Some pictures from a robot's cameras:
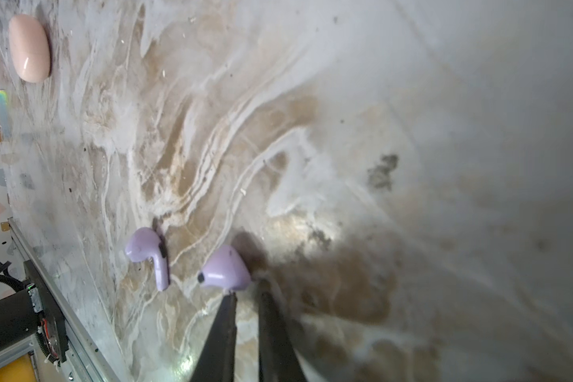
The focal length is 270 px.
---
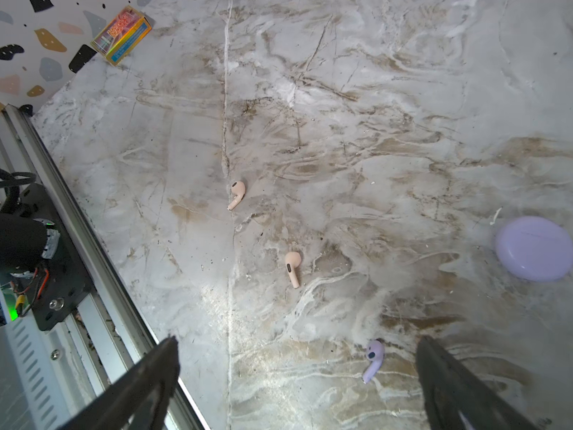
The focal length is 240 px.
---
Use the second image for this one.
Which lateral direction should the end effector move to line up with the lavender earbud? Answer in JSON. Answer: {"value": "right"}
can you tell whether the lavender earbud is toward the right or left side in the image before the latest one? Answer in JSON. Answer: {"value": "left"}
